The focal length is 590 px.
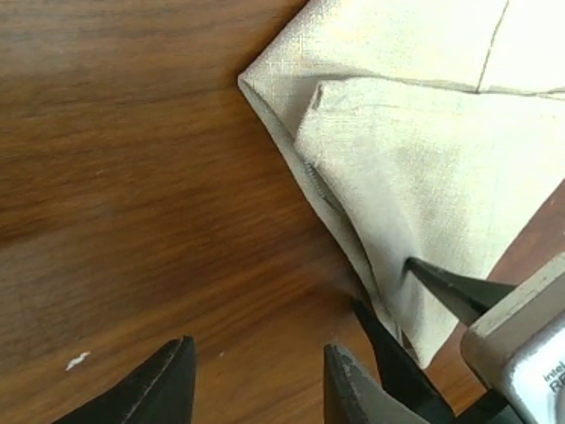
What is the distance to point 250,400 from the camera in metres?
0.275

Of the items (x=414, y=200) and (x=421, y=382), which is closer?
(x=421, y=382)

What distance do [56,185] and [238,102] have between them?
6.6cm

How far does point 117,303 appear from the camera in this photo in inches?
7.87

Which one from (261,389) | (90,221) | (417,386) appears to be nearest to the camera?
(90,221)

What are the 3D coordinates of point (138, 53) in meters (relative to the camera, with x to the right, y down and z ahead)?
(-0.041, -0.044, 0.170)

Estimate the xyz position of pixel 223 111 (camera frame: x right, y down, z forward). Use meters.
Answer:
(-0.019, -0.033, 0.198)

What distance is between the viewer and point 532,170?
0.351m

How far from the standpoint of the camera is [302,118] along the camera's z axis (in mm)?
219

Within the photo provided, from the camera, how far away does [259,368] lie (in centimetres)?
27.1

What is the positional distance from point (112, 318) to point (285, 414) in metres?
0.137

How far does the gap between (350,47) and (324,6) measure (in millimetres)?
21

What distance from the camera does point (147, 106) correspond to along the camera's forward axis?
17.9 centimetres

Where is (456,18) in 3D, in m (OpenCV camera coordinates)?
(0.075, -0.083, 0.258)

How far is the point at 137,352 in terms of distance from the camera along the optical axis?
21.5cm

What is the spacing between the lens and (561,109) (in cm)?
34.3

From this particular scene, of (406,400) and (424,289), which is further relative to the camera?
(424,289)

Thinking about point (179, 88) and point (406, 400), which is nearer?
point (179, 88)

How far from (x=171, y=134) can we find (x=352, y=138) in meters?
0.078

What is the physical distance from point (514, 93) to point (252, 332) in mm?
192

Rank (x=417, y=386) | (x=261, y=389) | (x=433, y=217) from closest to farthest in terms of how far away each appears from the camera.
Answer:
1. (x=417, y=386)
2. (x=261, y=389)
3. (x=433, y=217)

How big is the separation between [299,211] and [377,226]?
0.045 meters

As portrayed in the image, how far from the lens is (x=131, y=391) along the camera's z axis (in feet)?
0.341
